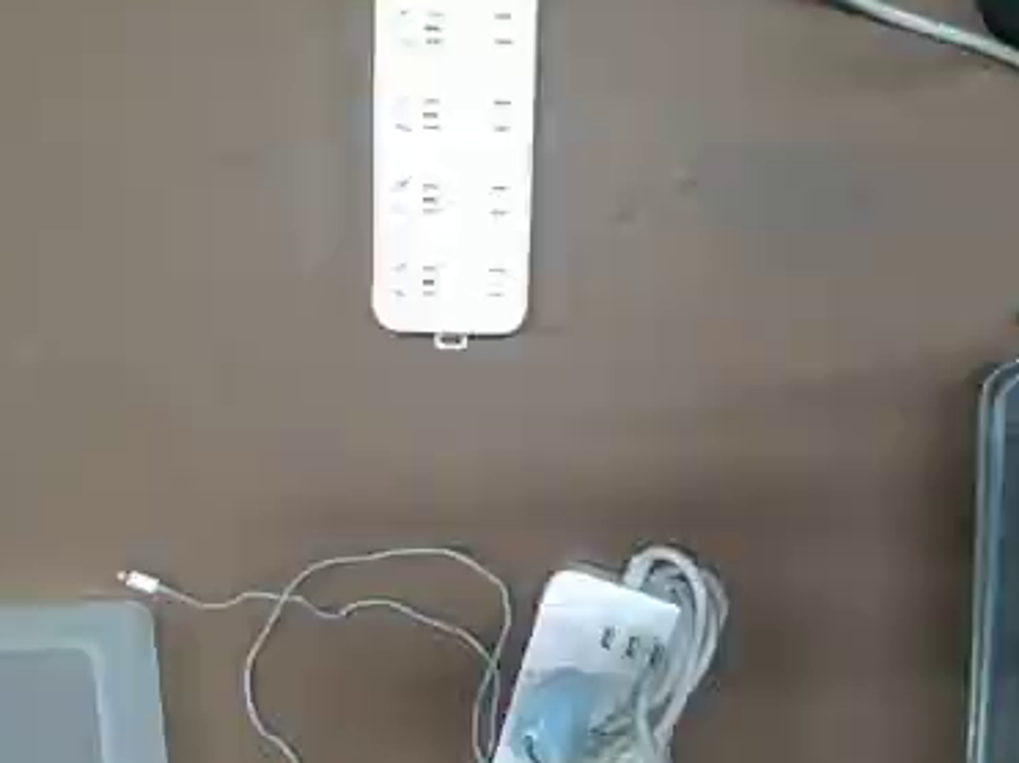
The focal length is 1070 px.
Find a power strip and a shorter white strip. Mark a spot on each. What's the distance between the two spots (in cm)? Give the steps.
Power strip: at (457, 119), depth ≈ 53.3 cm
Shorter white strip: at (586, 725), depth ≈ 57.0 cm
Gap across the image ≈ 32.0 cm
Depth gap = 57.0 - 53.3 = 3.7 cm
Straight-line distance = √(gap across the image² + depth gap²) = √(32.0² + 3.7²) = 32.2 cm
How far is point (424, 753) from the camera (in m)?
0.628
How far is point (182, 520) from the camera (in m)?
0.603
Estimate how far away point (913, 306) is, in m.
0.568
